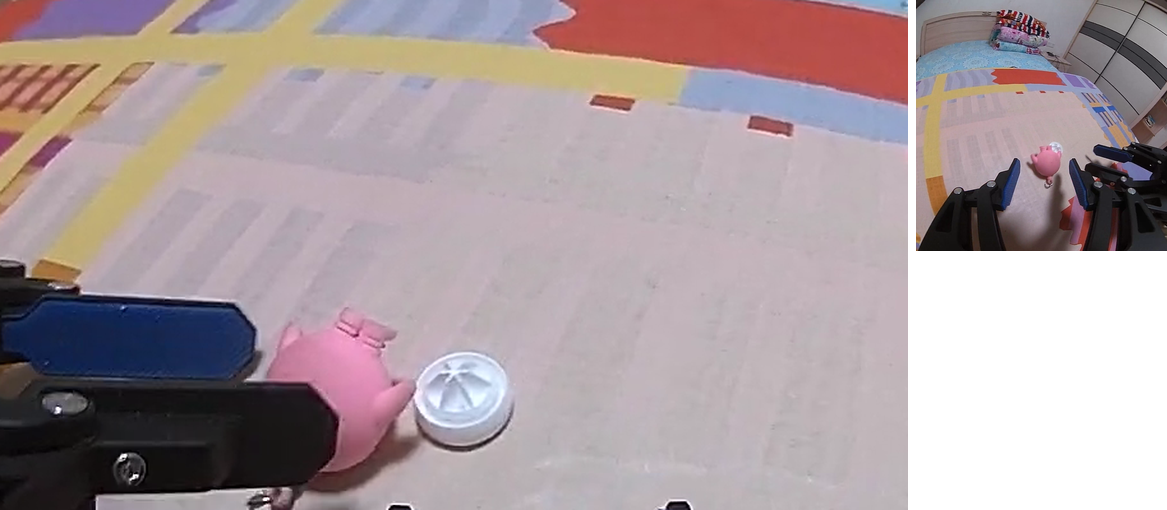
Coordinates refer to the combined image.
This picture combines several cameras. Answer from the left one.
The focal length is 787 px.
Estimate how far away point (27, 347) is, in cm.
14.3
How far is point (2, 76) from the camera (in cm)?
33.0
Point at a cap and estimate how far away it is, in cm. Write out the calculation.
Position in the image: (464, 399)
Edges: (413, 413), (509, 388)
Apparent size = sqrt((509 - 413)^2 + (413 - 388)^2) = 99 px
True size ≈ 2.0 cm
Distance from the camera = focal length * true size / apparent size = 787 * 2.0 / 99 = 15.9 cm
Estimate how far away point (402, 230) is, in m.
0.208
